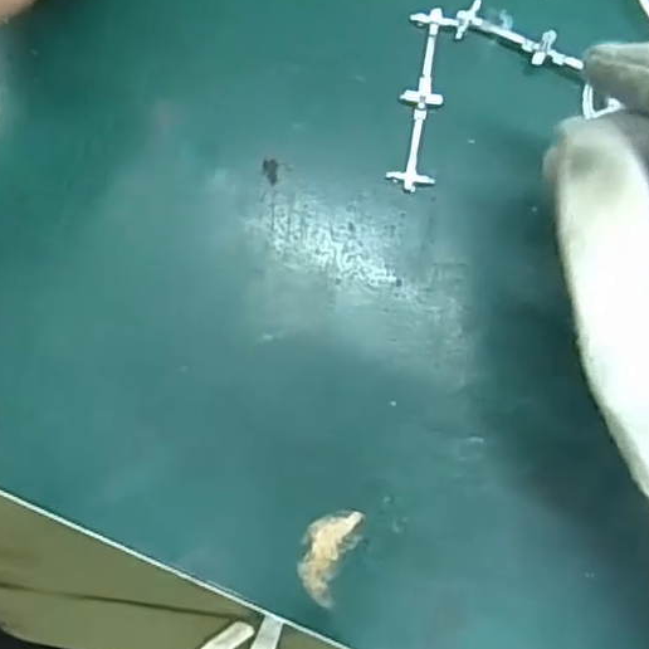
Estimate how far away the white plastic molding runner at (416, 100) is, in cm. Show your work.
Edge pixels: (434, 8), (407, 192)
Real size ≈ 7.3 cm
Size in the image = √((434 - 407)² + (192 - 8)²) = 186 px
Focal length ≈ 810 px
Distance = focal length × real size / size in the image = 810 × 7.3 / 186 = 31.8 cm
